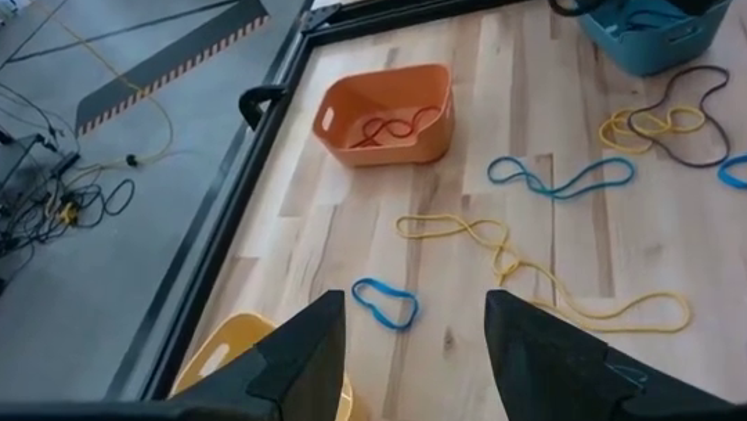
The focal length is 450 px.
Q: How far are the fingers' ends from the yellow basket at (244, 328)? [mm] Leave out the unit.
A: 322
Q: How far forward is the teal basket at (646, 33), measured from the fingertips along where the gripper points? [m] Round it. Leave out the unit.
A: 0.35
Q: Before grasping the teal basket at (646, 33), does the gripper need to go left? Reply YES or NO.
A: NO
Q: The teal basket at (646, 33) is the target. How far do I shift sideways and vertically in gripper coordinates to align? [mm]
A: right by 239, then up by 86
